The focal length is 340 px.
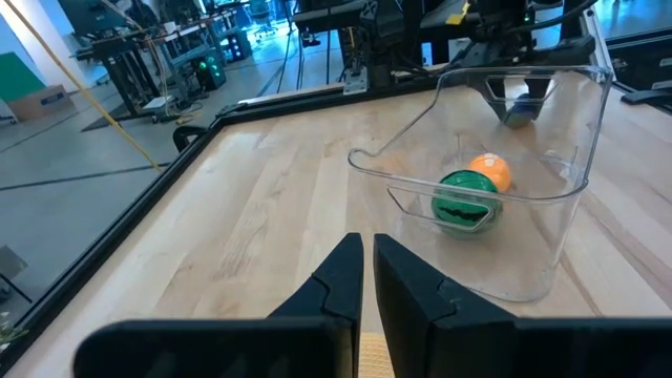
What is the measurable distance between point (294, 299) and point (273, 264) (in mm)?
303

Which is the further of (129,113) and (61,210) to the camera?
(129,113)

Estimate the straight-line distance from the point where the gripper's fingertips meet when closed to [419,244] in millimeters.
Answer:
240

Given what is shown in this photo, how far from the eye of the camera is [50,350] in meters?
0.32

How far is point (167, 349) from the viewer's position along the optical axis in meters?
0.04

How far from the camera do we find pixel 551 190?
0.36 m

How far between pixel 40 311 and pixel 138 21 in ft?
13.48

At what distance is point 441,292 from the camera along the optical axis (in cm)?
6.7

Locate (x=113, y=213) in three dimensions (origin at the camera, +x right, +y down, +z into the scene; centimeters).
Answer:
(-149.3, 14.2, 223.7)

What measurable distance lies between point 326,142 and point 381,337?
38.2 cm

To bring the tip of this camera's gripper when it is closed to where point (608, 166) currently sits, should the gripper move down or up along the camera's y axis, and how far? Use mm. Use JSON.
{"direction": "up", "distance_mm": 48}

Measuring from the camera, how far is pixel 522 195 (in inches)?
14.46

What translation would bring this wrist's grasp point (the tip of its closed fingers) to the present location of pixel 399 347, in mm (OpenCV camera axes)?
(4, 17, -32)

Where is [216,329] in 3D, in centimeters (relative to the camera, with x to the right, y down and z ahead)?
(-1.3, 1.4, 3.5)

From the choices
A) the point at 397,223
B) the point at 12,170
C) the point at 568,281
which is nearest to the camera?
the point at 568,281

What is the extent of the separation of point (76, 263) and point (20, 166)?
4274mm

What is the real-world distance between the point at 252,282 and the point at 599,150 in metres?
0.43

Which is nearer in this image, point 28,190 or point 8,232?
point 8,232

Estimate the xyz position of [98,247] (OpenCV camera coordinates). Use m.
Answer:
(-0.303, 0.069, 0.424)

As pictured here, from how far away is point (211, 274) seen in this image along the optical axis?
0.36 meters

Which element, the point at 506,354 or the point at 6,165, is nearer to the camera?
the point at 506,354

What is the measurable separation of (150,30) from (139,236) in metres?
3.89

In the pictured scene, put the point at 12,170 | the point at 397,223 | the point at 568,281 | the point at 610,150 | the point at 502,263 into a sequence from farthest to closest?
the point at 12,170 > the point at 610,150 > the point at 397,223 > the point at 502,263 > the point at 568,281

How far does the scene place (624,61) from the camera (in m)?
0.65

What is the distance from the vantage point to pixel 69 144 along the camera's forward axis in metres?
3.77

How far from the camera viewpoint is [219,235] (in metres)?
0.42

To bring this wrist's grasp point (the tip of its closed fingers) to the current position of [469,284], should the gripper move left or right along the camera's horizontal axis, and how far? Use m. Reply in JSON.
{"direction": "right", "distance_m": 0.101}
